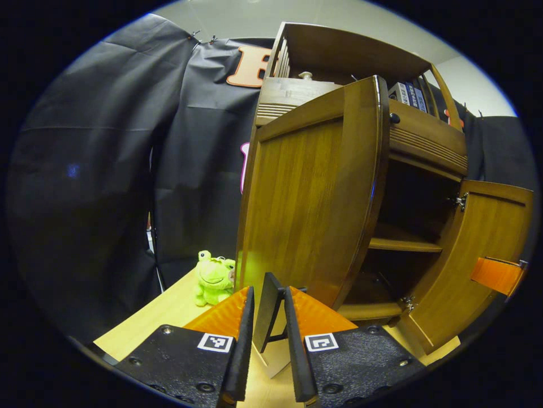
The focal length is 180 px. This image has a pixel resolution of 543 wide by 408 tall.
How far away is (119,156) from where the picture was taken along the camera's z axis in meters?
0.348

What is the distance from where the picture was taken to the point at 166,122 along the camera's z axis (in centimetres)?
49.5

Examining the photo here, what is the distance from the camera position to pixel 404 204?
0.566 meters

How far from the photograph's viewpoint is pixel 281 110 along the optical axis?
0.301m

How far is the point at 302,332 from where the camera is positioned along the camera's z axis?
7.0cm

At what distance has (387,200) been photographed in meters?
0.586

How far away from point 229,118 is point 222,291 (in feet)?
2.282

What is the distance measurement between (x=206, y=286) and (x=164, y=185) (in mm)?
421

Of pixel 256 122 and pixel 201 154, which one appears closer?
pixel 256 122

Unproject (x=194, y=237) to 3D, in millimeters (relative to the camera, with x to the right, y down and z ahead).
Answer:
(-325, 158, 702)

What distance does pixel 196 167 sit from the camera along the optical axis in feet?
2.034

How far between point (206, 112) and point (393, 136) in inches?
24.81

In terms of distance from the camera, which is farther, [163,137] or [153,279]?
[153,279]

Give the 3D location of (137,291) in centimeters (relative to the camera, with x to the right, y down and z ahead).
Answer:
(-59.9, 44.2, 55.3)

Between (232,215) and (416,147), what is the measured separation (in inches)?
26.21

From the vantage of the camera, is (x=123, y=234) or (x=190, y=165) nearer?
(x=123, y=234)

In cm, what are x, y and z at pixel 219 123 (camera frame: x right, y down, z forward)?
(-19.7, -34.8, 61.1)

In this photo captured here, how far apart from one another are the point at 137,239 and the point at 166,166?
1.086 feet

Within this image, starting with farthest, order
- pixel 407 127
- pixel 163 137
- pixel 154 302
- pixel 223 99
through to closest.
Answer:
pixel 223 99 > pixel 163 137 > pixel 154 302 > pixel 407 127

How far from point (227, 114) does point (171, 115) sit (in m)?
0.220

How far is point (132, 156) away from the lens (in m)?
0.391

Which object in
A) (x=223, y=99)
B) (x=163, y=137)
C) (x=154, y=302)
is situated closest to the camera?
(x=154, y=302)

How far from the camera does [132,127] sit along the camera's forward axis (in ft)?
1.187
